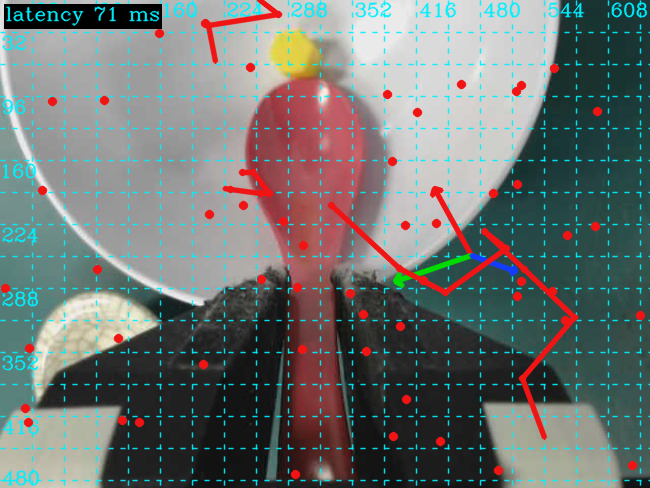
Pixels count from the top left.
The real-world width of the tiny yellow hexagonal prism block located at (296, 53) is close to 1.6 centimeters.
